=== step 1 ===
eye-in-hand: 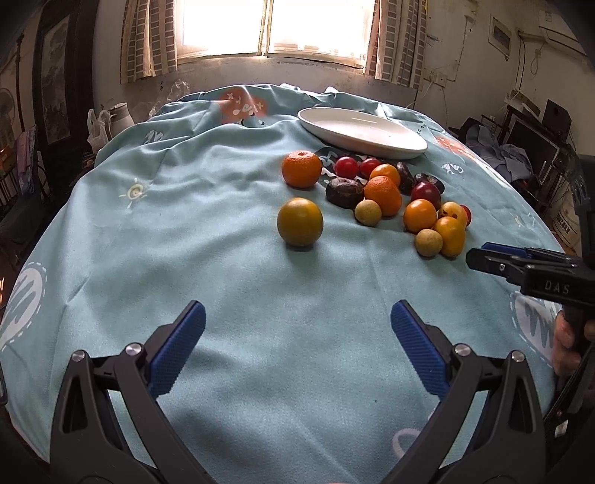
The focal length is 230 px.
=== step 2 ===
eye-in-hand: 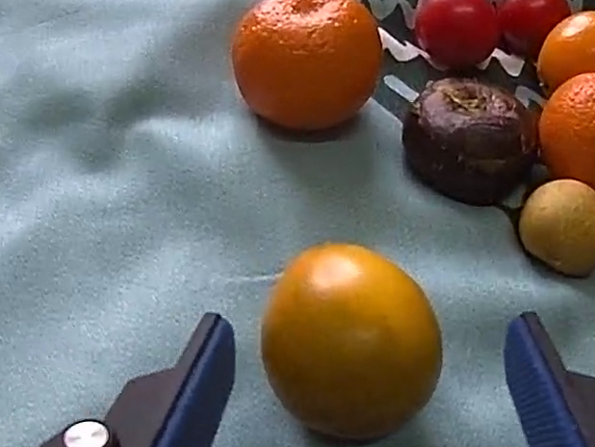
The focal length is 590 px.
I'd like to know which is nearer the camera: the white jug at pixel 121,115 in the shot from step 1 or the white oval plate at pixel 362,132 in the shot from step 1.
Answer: Going with the white oval plate.
